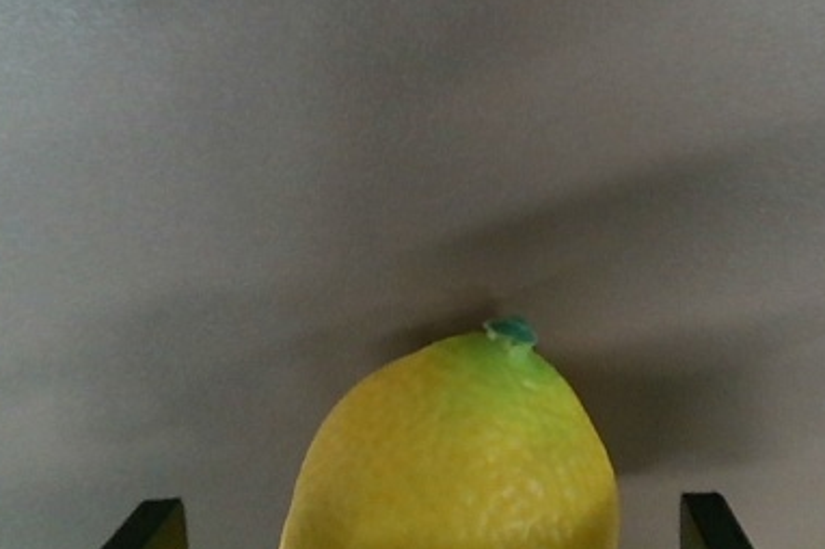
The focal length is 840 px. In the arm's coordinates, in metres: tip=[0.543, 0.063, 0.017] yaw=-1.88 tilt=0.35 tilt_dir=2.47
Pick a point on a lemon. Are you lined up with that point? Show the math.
Lemon: at (445, 534)
Spot straight below the gripper: (436, 506)
Gap right in the picture: about 0.008 m
Gap up in the picture: about 0.022 m (measured in the arm's xy plane; from this camera angle, the point appears below the landing spot)
Picture right, in the arm's axes = (cos(yaw), sin(yaw)) = (cos(-1.88), sin(-1.88)) = (-0.304, -0.953)
Picture up, in the arm's axes = (-sin(yaw), cos(yaw)) = (0.953, -0.304)
Move = gap right * picture right + gap up * picture up = 0.008 * (-0.304, -0.953) + 0.022 * (0.953, -0.304) = (0.019, -0.014) m
Goal = tip + move = (0.543, 0.063) + (0.019, -0.014) = (0.562, 0.049) m
Length of the move = sqrt(0.019^2 + (-0.014)^2) = 0.024 m
Lined up (within 0.02 m)? 0.024 >= 0.02, so no
